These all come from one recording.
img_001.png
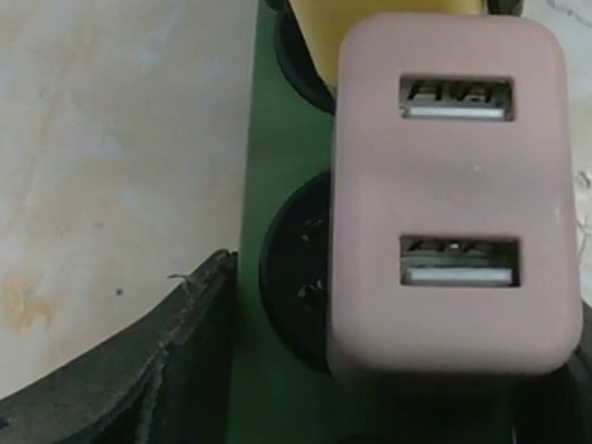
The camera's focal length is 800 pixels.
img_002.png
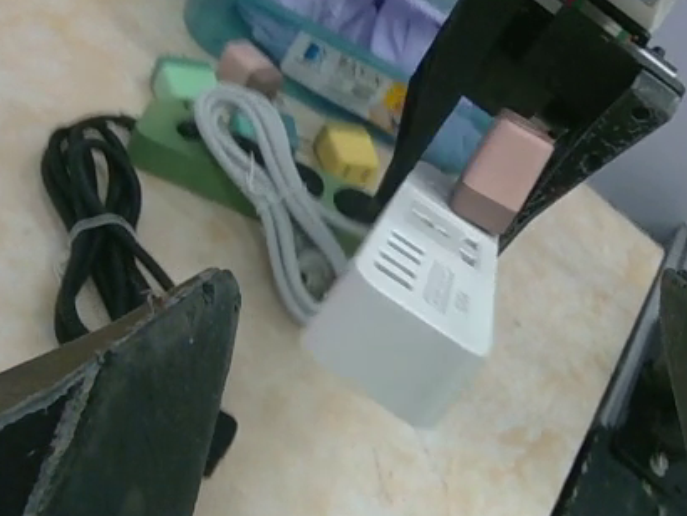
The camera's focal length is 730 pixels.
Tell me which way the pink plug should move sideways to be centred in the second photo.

left

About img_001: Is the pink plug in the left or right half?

right

